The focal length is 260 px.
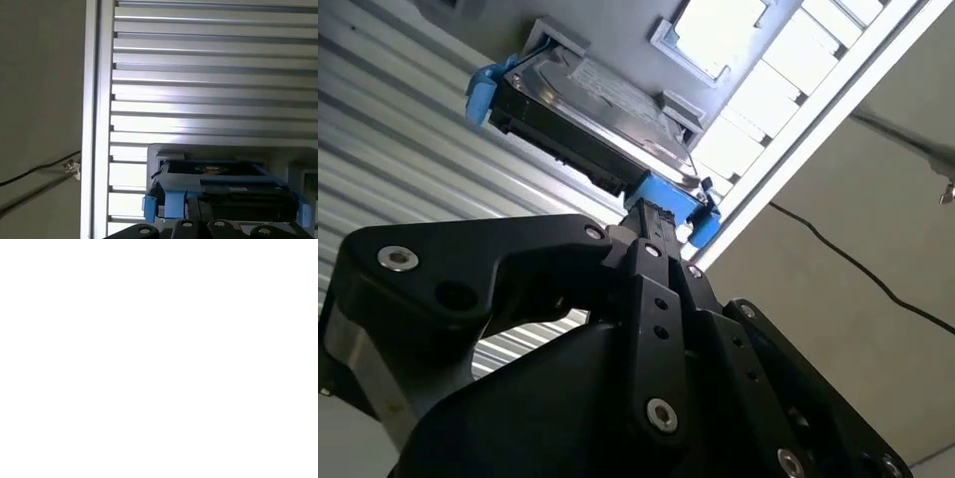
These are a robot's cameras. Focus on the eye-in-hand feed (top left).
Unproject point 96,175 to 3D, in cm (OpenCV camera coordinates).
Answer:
(-8.2, 7.3, 34.8)

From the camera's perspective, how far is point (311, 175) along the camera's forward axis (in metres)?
0.29

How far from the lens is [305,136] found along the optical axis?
1.067ft

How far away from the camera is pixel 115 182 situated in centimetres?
34.5

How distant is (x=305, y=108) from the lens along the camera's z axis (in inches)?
12.83

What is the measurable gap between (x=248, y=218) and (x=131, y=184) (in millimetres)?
193

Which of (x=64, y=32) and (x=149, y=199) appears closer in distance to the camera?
(x=149, y=199)

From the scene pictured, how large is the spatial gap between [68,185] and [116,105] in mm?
929

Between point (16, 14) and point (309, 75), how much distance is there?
4.017 feet

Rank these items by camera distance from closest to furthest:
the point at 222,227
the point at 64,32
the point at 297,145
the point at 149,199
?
1. the point at 222,227
2. the point at 149,199
3. the point at 297,145
4. the point at 64,32

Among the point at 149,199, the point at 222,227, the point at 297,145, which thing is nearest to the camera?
the point at 222,227

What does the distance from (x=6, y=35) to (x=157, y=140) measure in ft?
3.69

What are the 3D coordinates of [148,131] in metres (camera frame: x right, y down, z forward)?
(-0.013, 0.016, 0.344)

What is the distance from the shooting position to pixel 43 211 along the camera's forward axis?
117.0cm

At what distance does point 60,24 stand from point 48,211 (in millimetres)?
806

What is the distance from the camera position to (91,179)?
13.69 inches

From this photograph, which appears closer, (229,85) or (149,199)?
(149,199)

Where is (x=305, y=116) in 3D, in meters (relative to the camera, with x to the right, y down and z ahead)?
(0.188, -0.004, 0.326)

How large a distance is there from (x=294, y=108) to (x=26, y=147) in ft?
3.69

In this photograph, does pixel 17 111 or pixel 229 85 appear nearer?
pixel 229 85

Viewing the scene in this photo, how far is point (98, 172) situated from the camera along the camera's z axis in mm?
348

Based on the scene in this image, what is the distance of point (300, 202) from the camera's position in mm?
171

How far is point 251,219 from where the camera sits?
17.8 cm
